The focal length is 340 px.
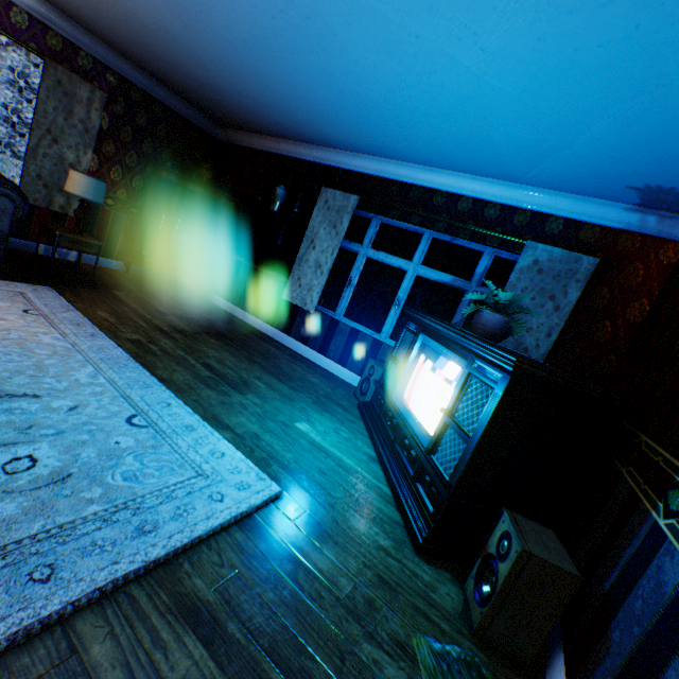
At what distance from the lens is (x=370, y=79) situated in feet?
10.3

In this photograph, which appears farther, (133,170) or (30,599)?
(133,170)

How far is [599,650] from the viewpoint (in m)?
1.40

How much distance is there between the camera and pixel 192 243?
6.84 meters

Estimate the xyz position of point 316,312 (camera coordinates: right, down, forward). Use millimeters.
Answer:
(-371, -440, 5523)

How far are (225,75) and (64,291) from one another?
3.37 meters

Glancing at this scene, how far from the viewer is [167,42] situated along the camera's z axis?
404cm

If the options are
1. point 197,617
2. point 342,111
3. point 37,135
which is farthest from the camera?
point 37,135

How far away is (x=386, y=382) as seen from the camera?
4.05 metres

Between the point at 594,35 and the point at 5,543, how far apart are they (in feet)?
12.2

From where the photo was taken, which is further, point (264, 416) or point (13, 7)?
point (13, 7)

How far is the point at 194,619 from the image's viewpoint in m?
1.35

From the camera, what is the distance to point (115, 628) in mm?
1221

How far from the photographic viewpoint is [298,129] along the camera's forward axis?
511cm

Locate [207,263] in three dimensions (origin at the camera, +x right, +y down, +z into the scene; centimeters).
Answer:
(-259, -149, 665)

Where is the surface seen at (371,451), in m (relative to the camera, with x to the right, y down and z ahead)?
(0.31, 1.09, 3.30)

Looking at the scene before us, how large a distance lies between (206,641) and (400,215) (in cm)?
481

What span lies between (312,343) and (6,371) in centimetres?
373

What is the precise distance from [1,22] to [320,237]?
4582mm

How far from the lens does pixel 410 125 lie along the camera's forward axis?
3678 millimetres

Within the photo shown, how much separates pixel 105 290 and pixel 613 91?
5.86 metres

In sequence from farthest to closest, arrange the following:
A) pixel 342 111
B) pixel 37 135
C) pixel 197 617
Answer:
pixel 37 135 → pixel 342 111 → pixel 197 617

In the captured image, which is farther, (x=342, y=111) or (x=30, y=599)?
(x=342, y=111)
